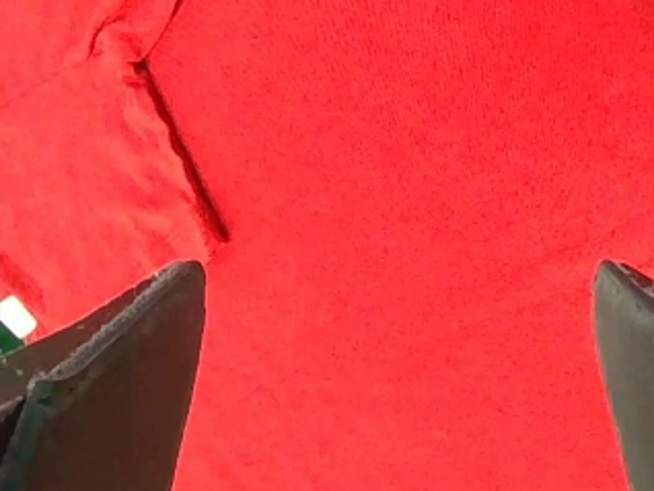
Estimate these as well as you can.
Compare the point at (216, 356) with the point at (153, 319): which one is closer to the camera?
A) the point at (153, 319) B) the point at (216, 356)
A
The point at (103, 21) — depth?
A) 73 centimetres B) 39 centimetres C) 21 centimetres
B
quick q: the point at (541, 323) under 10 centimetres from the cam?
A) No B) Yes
A
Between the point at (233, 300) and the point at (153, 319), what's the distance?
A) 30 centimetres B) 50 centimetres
A
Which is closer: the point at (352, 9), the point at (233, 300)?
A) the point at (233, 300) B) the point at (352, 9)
B
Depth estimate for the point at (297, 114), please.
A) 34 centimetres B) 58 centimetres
A
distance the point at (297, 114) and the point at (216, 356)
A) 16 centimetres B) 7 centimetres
A
